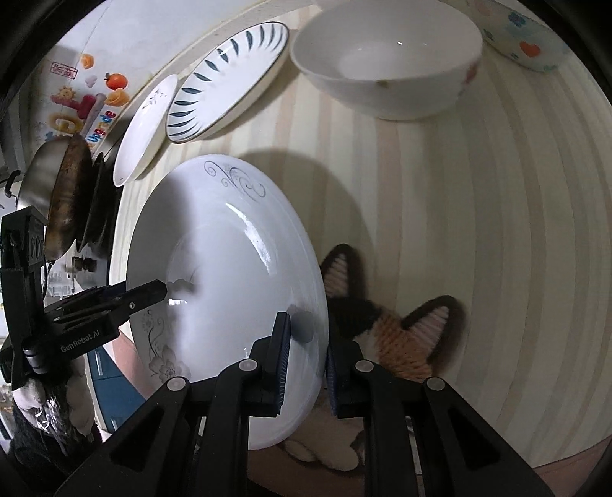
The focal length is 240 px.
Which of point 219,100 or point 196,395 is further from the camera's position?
point 219,100

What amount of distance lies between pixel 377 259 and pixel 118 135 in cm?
73.0

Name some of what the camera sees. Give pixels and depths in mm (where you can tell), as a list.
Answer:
- steel pan (61, 191)
- plate (230, 268): 158 mm
- big white bowl (386, 57)
- heart-print bowl (528, 42)
- knitted cat-shaped mat (394, 337): 116 mm

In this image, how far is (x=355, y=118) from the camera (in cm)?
13.6

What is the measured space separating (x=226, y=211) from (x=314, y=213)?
0.196 feet

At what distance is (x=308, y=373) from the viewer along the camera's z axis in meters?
0.099

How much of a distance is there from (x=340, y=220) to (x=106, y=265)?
0.458 m

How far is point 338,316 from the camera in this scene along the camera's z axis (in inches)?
5.20

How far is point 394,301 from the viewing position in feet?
0.391

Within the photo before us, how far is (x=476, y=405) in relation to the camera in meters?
0.088

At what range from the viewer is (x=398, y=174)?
4.81 inches

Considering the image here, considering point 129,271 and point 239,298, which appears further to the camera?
point 129,271

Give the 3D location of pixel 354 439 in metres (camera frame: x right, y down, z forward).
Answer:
(0.032, 0.116, 0.117)

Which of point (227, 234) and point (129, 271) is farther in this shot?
point (129, 271)

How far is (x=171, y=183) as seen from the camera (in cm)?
15.8

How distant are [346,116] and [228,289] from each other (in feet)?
0.477

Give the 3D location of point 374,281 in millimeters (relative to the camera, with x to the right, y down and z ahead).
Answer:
(38, 12, 125)

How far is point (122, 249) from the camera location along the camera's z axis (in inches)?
11.85
